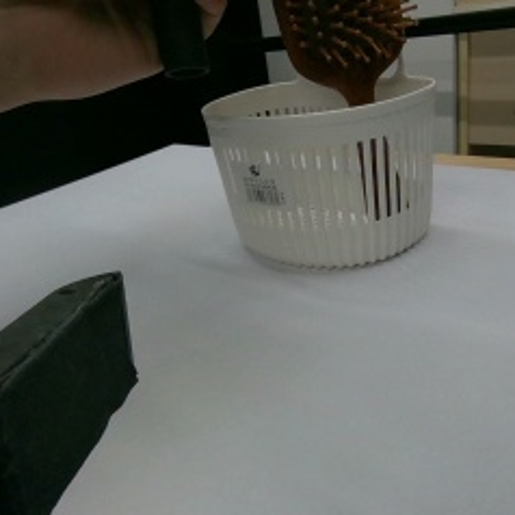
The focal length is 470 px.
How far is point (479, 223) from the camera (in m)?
0.339
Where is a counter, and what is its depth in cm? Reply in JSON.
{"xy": [336, 379], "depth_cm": 21.7}
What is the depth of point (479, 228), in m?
0.332
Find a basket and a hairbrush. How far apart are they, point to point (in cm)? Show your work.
Basket: pixel (325, 180), depth ~ 27.6 cm
Hairbrush: pixel (347, 37), depth ~ 28.0 cm
Gap across the image ~ 8.7 cm
Depth gap = 28.0 - 27.6 = 0.4 cm
Distance = sqrt(gap across the image**2 + depth gap**2) = sqrt(8.7**2 + 0.4**2) = 8.7 cm
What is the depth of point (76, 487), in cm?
18.2
